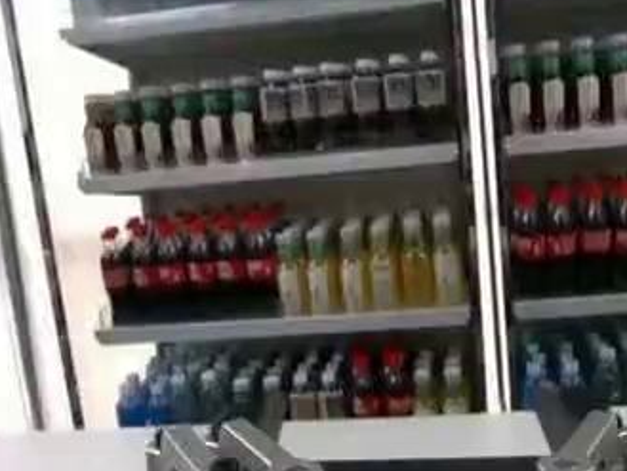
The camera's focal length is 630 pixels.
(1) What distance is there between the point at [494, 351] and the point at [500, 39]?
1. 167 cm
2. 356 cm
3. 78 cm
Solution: 3. 78 cm
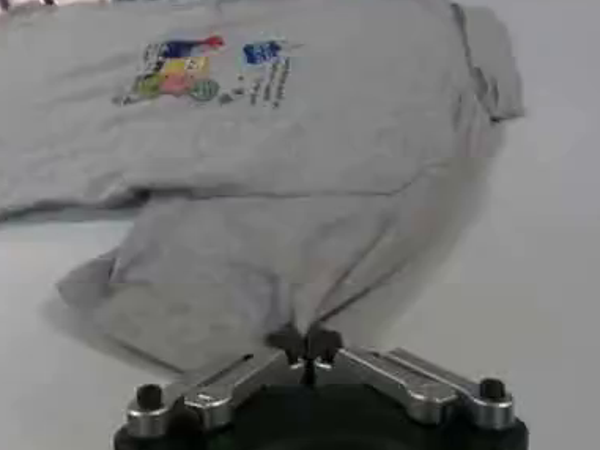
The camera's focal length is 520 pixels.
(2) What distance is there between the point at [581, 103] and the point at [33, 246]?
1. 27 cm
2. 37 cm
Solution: 2. 37 cm
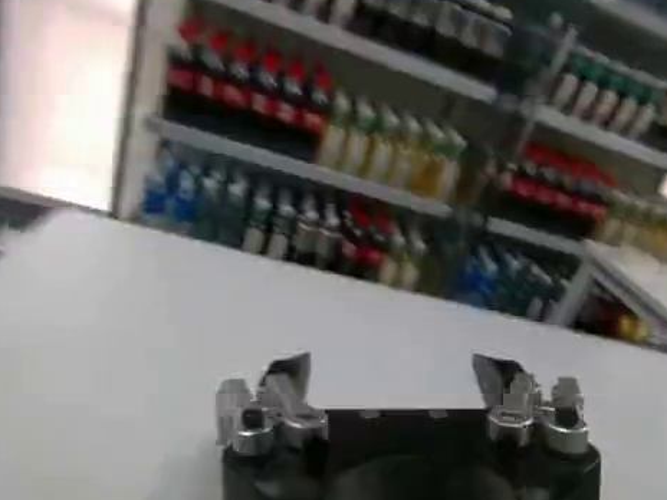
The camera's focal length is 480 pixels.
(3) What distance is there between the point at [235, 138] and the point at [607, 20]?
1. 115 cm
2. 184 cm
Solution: 1. 115 cm
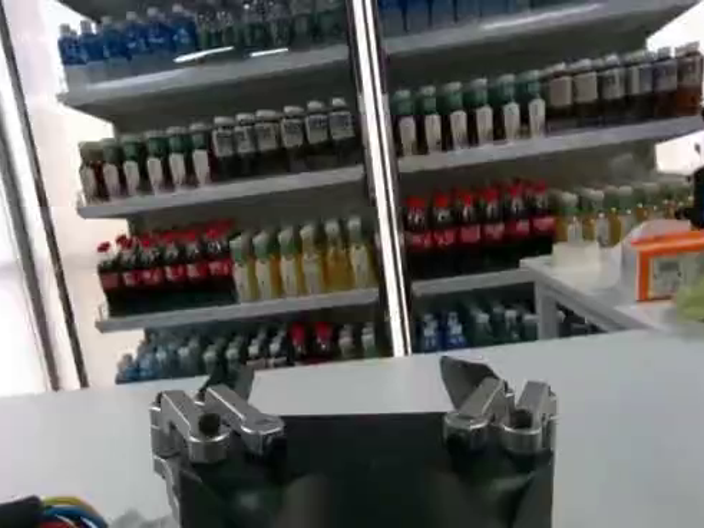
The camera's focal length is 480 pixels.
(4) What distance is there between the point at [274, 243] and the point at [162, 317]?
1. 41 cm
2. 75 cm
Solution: 1. 41 cm
